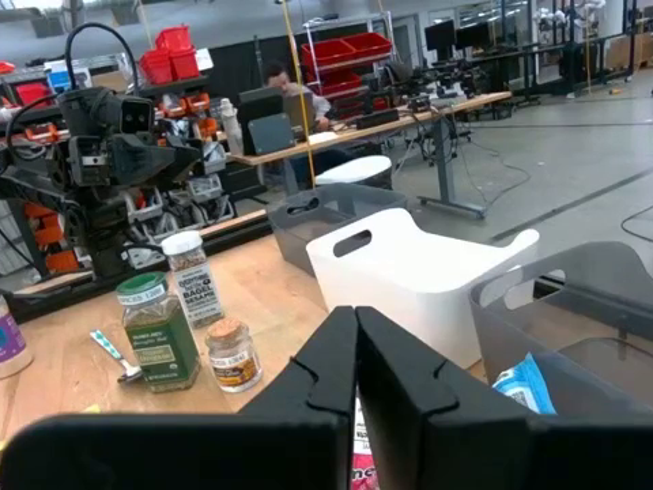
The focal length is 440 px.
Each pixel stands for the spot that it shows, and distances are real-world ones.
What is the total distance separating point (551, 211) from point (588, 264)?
105.47 inches

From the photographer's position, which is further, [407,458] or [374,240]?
[374,240]

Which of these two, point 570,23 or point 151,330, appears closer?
point 151,330

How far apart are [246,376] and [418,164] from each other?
4.036 m

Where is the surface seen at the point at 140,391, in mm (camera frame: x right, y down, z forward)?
(-163, 128, 377)

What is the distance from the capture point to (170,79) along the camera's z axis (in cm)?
228.1

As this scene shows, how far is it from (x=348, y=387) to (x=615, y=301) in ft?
1.081

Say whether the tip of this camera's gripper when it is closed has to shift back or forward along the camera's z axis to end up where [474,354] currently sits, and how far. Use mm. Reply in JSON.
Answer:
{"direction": "forward", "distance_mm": 252}

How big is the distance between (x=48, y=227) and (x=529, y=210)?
111.63 inches

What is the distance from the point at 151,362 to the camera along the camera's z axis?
0.376m

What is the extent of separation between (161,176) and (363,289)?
1.045 feet

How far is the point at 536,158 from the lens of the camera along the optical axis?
12.390 ft

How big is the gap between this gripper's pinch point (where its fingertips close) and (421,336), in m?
0.256

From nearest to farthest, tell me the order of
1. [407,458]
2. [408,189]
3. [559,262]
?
[407,458]
[559,262]
[408,189]

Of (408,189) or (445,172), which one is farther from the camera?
(408,189)

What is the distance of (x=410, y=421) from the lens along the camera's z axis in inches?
2.52

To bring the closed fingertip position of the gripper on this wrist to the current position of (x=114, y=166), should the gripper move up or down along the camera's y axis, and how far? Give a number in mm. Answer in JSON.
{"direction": "up", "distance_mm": 112}

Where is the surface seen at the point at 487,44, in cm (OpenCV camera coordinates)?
(170.1, -212.5, 472.0)

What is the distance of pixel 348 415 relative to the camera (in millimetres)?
57

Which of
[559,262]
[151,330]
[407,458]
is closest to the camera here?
[407,458]

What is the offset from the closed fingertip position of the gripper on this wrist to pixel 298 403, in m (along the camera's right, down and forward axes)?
(-0.010, 0.002, -0.050)

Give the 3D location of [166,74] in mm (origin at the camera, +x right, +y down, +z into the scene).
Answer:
(-839, -893, 2269)

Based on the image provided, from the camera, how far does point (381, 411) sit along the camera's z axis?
0.080 m

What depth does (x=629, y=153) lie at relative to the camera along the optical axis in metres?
3.538

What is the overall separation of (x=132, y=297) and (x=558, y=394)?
327 millimetres

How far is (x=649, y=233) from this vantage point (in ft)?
7.600

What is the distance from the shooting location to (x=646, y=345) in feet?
1.029
